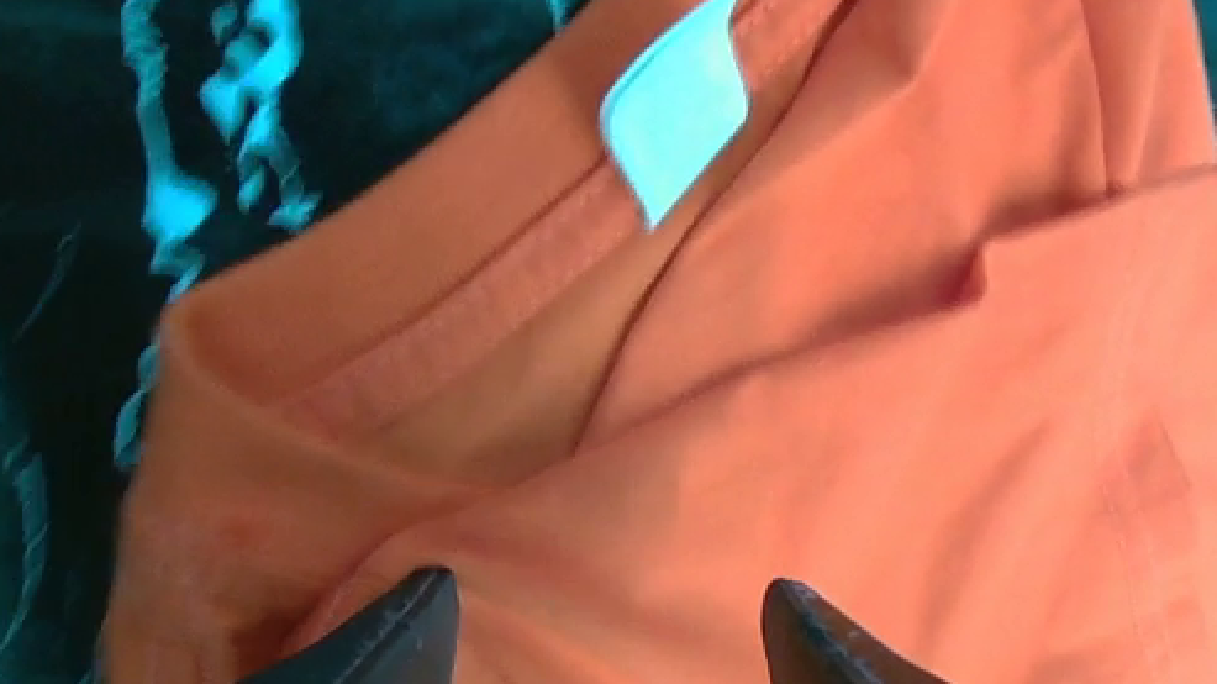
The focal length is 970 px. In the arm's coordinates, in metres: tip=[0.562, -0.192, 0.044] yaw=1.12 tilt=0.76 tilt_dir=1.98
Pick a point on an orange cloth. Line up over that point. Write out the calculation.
Orange cloth: at (936, 364)
Going straight down, the gripper lands at: (559, 562)
Error right in the image ≈ 0.087 m
Error up in the image ≈ 0.025 m
Image right, in the arm's axes = (cos(yaw), sin(yaw)) = (cos(1.12), sin(1.12)) = (0.436, 0.900)
Image up, in the arm's axes = (-sin(yaw), cos(yaw)) = (-0.900, 0.436)
Move = error right * image right + error up * image up = 0.087 * (0.436, 0.900) + 0.025 * (-0.900, 0.436) = (0.015, 0.089) m
Target = tip + move = (0.562, -0.192) + (0.015, 0.089) = (0.577, -0.103) m
Length of the move = sqrt(0.015^2 + 0.089^2) = 0.090 m
Lined up before moving (within 0.02 m)? 0.090 >= 0.02, so no
